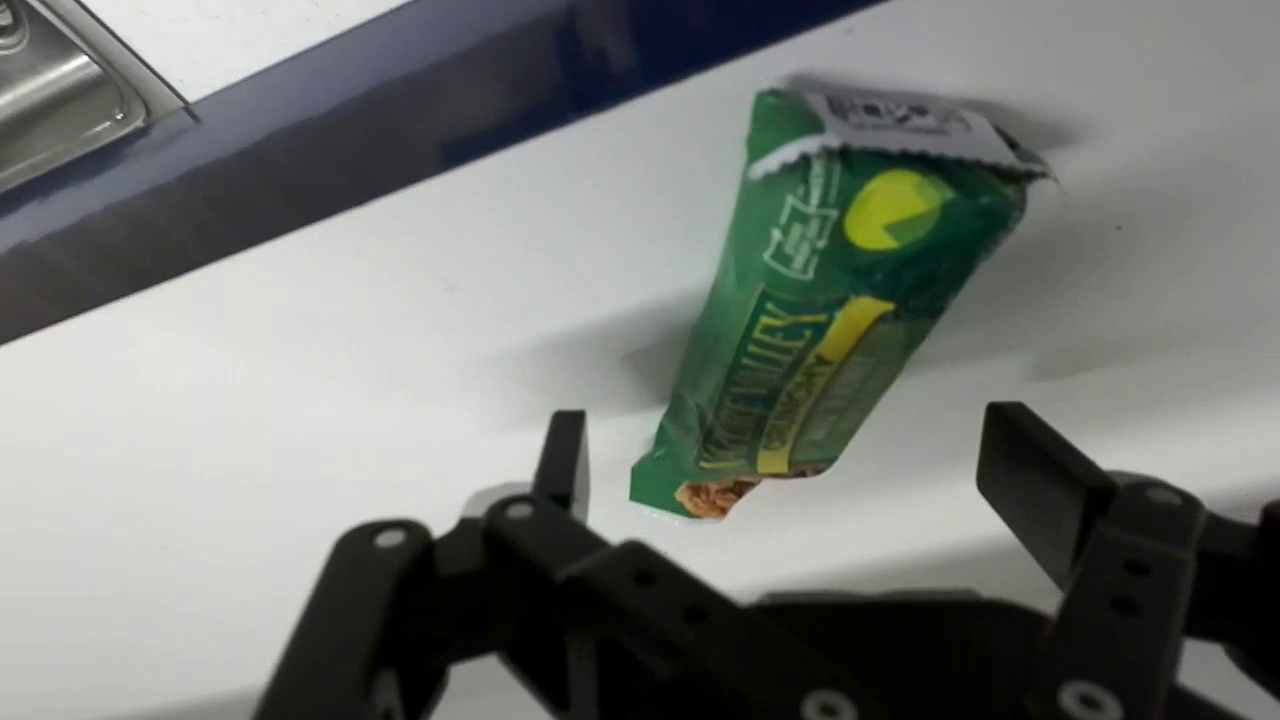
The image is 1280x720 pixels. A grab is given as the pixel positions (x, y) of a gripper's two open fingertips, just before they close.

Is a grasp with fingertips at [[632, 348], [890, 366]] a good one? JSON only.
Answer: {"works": true}

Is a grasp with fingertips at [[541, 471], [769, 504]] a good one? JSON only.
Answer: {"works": false, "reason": "off_balance"}

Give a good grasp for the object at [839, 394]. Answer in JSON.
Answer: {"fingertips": [[607, 352], [919, 358]]}

